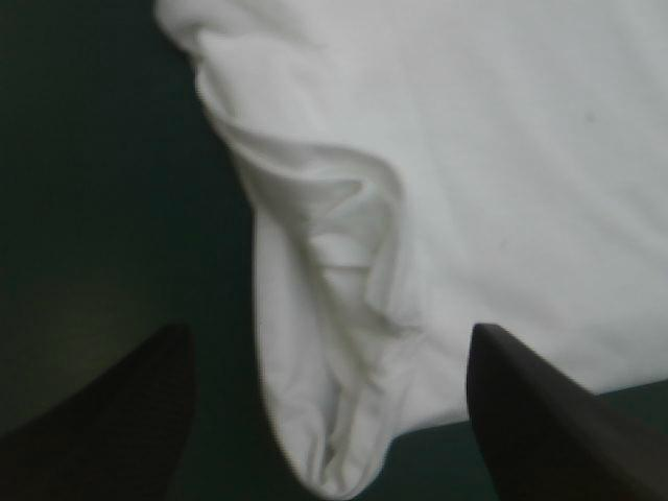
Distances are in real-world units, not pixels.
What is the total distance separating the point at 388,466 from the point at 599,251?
0.139 metres

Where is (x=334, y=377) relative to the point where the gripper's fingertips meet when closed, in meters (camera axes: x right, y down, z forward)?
(0.001, 0.038, 0.116)

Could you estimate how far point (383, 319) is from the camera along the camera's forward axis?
20.0 centimetres

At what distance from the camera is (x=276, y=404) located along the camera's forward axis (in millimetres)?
220

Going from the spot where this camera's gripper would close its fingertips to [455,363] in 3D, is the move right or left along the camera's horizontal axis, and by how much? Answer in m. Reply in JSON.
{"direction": "right", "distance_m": 0.056}

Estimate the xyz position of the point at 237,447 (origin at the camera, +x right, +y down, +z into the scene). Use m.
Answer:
(-0.043, 0.103, 0.239)

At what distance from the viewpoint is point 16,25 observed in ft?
0.771

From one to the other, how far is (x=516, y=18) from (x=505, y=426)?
0.202 meters

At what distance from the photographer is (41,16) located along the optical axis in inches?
9.26

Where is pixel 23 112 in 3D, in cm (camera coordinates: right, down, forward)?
(-13.8, -5.1, 23.5)

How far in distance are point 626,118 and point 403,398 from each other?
16.4 centimetres

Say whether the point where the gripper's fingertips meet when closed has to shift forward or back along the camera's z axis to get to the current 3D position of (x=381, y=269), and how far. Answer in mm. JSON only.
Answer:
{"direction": "forward", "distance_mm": 77}

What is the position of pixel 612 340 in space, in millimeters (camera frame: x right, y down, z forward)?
(130, 53, 240)

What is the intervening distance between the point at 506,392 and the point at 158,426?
6.6cm

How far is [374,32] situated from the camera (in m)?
0.236

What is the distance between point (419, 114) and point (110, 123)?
0.461 ft

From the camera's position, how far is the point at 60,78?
235 mm

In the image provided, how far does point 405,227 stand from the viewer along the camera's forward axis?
0.191 meters

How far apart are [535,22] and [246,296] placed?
184 mm

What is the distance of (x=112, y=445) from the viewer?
3.11 inches

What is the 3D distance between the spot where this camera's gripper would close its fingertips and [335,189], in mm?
89

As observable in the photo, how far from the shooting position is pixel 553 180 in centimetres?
24.0
